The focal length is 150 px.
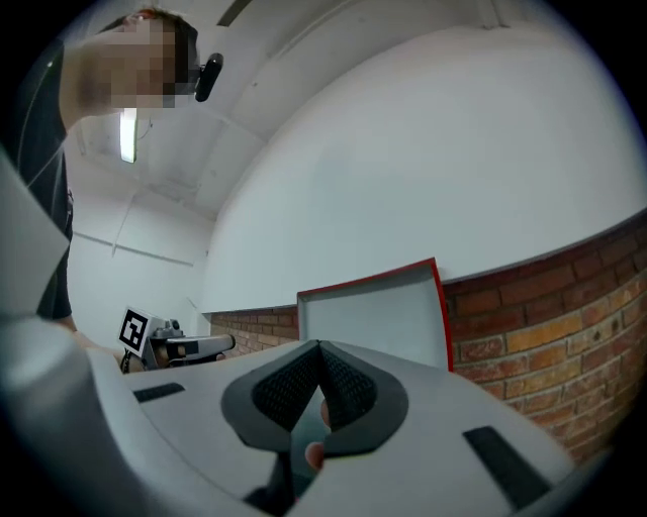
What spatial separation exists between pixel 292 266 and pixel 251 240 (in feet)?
1.590

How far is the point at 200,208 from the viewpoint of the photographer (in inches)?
85.91

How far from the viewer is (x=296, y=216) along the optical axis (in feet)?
1.942

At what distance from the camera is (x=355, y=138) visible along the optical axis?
18.98 inches

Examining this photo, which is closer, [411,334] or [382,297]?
[411,334]

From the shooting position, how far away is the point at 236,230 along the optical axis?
118.0 centimetres

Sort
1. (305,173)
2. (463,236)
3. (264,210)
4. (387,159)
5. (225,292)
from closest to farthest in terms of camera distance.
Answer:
(463,236)
(387,159)
(305,173)
(264,210)
(225,292)

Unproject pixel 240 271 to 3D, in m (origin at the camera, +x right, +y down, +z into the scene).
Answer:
(-0.520, 0.069, 0.885)

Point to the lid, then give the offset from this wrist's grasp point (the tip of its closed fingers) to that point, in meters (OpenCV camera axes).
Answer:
(375,313), offset (0.115, 0.058, 0.193)

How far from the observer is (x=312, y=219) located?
1.701 feet

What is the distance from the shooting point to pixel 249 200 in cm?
113.9

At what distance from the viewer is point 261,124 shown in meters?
1.193

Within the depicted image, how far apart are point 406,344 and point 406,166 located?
41.2 centimetres

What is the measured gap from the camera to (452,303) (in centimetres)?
30.5

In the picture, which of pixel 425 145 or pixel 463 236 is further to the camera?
pixel 425 145

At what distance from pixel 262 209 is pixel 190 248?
2.006 m

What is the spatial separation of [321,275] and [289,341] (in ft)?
1.438

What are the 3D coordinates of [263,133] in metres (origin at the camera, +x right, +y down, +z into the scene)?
(-0.639, -1.345, 1.291)
